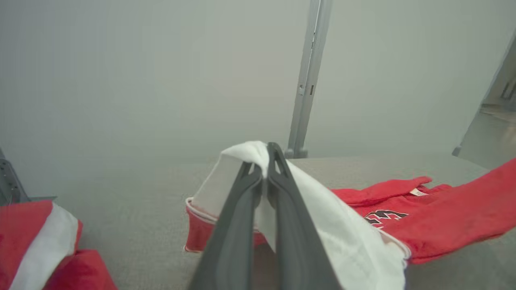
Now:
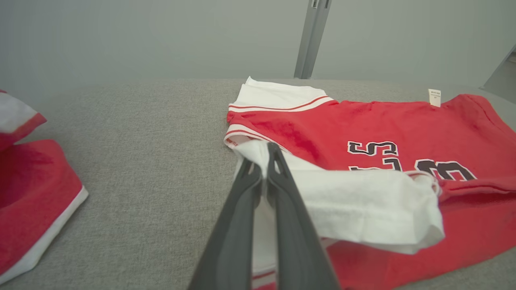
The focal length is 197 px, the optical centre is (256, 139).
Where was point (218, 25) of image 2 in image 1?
[221, 111]
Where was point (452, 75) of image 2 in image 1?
[428, 138]
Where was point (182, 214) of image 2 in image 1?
out of view
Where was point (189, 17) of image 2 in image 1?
[197, 106]
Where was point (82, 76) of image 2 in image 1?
[94, 155]
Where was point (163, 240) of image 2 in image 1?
out of view
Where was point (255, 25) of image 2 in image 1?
[252, 110]
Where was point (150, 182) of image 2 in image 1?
[174, 286]
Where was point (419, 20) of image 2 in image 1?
[389, 98]
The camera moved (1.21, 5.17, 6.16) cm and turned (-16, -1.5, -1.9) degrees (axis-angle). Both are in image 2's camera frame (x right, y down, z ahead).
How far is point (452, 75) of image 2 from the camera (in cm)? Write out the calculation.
In image 1: (428, 138)
Lens distortion: too large to triangulate
Estimated depth ≈ 83.8 cm
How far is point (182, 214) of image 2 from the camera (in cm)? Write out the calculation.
In image 1: out of view, so can't triangulate
Estimated depth ≈ 16.1 cm
